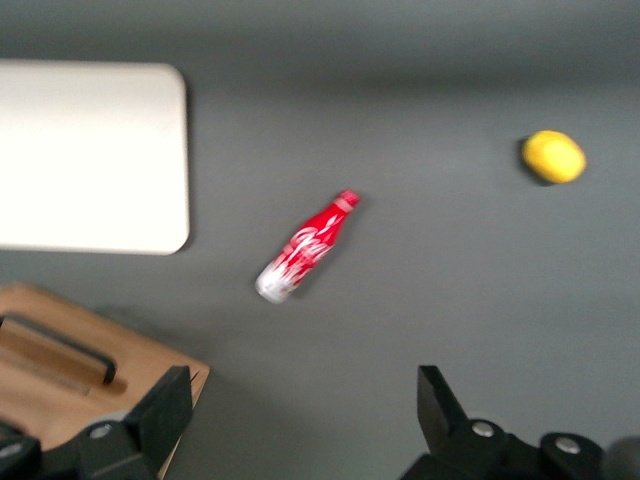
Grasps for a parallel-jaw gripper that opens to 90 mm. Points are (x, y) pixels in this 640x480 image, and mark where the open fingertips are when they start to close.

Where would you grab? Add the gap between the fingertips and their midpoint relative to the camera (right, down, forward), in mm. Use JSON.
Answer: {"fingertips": [[289, 229], [326, 260]], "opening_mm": 73, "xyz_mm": [-24, 7, 576]}

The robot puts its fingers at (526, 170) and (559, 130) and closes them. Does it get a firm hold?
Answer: Yes

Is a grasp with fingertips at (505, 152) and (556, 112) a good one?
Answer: No

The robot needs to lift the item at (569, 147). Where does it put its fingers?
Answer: [[521, 174], [578, 141]]

